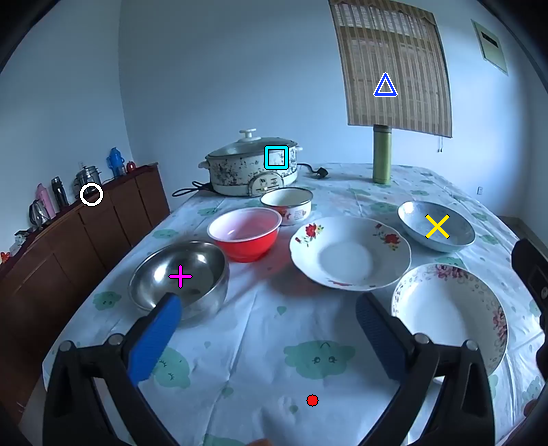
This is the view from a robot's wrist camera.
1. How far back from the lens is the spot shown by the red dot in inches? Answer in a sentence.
The depth is 5.3 inches.
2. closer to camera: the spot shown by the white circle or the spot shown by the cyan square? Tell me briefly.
The spot shown by the cyan square, I think.
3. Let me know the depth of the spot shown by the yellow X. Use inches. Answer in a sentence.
Its depth is about 12.9 inches.
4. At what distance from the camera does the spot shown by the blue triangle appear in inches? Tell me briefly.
Somewhere near 52.1 inches.
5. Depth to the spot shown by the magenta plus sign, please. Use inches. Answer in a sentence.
That's 10.2 inches.
